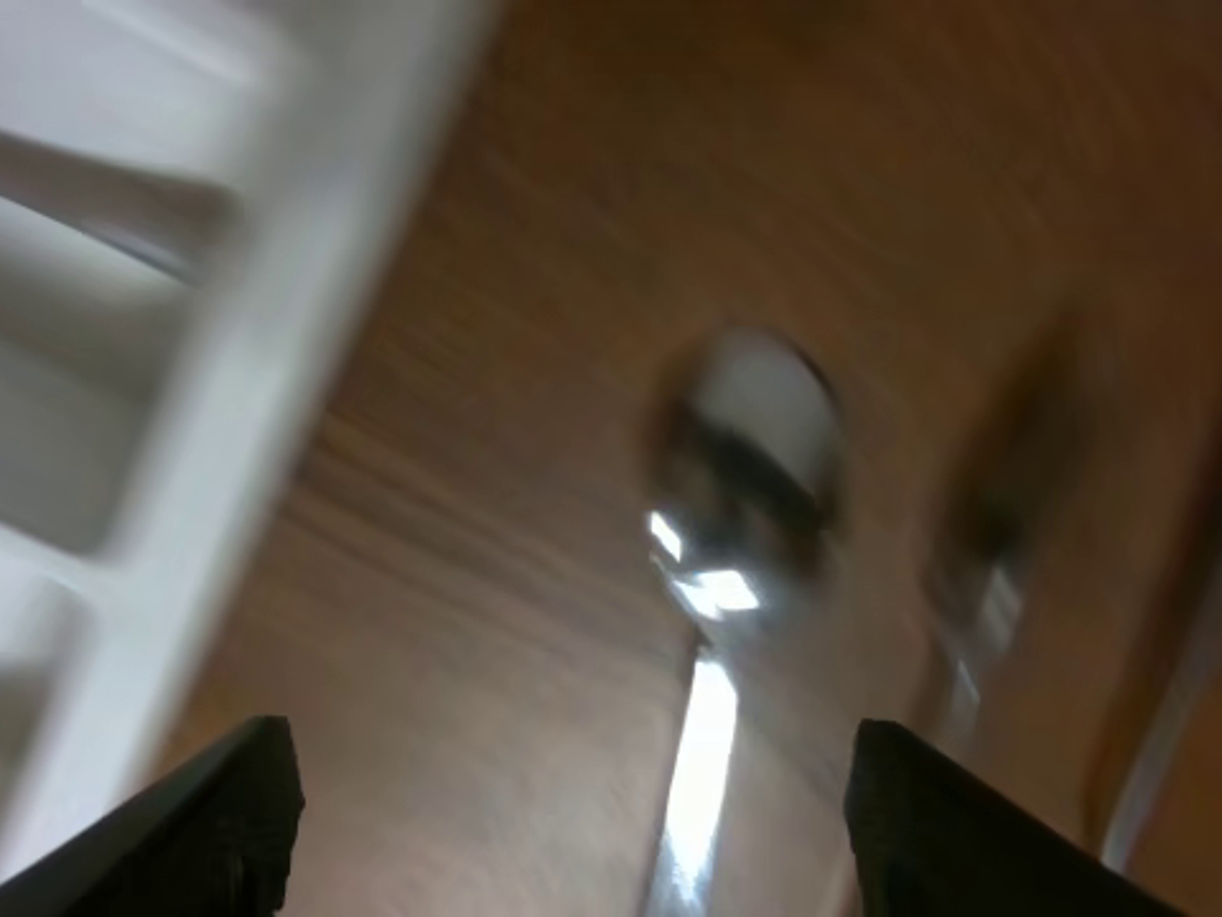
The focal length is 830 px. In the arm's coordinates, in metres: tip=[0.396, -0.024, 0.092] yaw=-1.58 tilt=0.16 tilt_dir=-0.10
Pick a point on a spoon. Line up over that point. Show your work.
Spoon: at (749, 436)
Going straight down, the gripper lands at: (558, 490)
Offset right in the image ≈ 0.043 m
Offset up in the image ≈ 0.013 m
Image right, in the arm's axes = (cos(yaw), sin(yaw)) = (cos(-1.58), sin(-1.58)) = (-0.009, -1.000)
Image up, in the arm's axes = (-sin(yaw), cos(yaw)) = (1.000, -0.009)
Move = offset right × image right + offset up × image up = 0.043 × (-0.009, -1.000) + 0.013 × (1.000, -0.009) = (0.013, -0.043) m
New position = tip + move = (0.396, -0.024) + (0.013, -0.043) = (0.409, -0.067) m
Distance to move = √(0.013² + (-0.043)²) = 0.045 m
Already lined up (within 0.02 m)? 0.045 ≥ 0.02, so no
